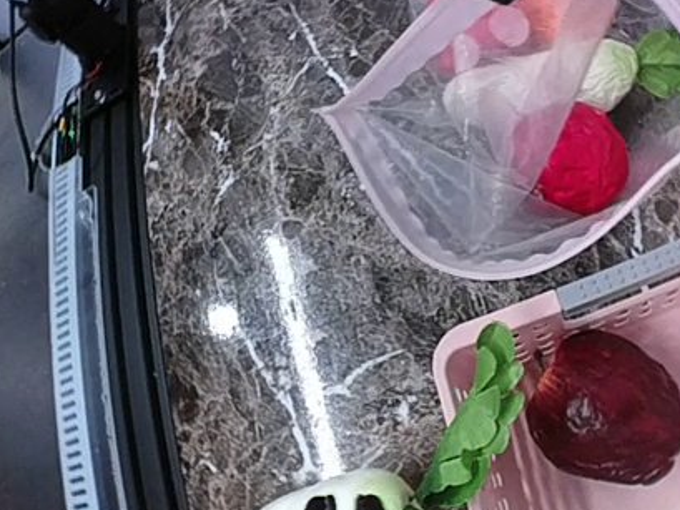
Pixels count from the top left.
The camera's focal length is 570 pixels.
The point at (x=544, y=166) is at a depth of 26.9 cm.
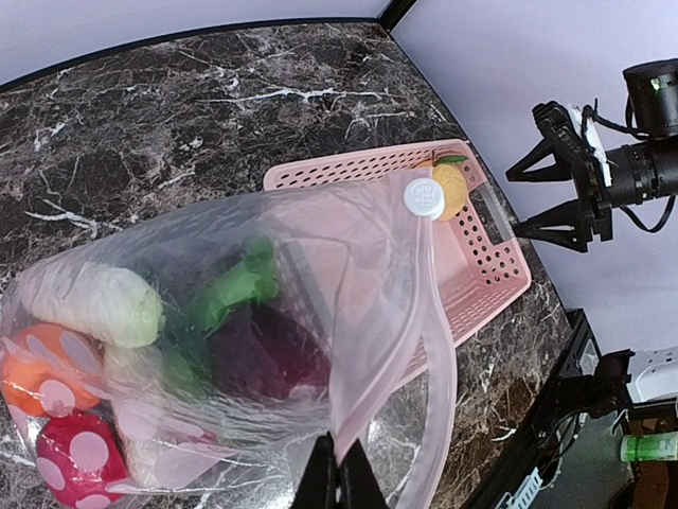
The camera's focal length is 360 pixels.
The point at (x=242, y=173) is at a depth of 37.5 cm.
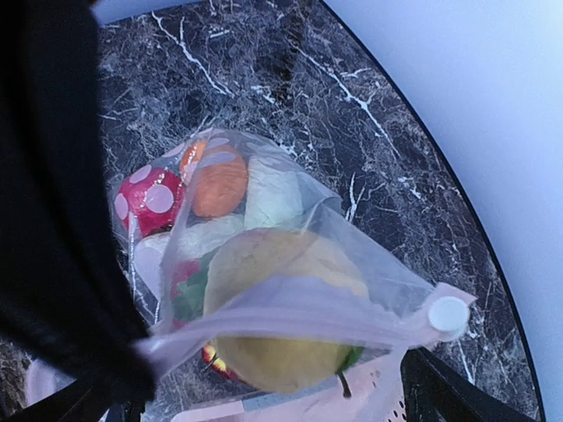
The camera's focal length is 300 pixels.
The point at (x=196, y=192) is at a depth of 26.8 cm.
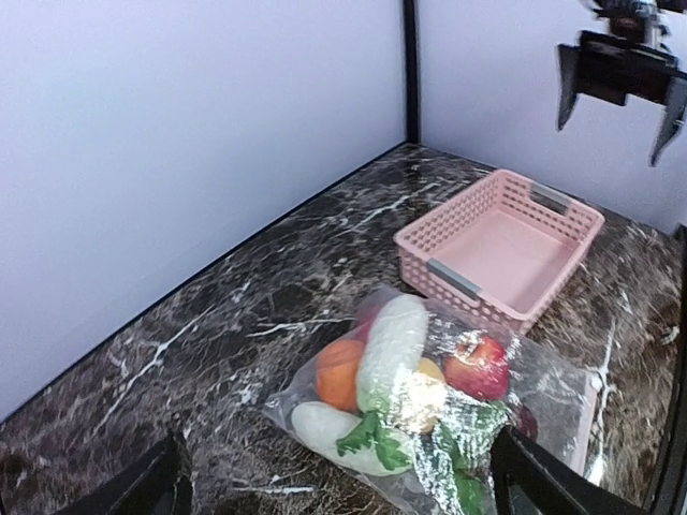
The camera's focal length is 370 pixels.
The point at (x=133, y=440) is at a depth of 37.3 cm.
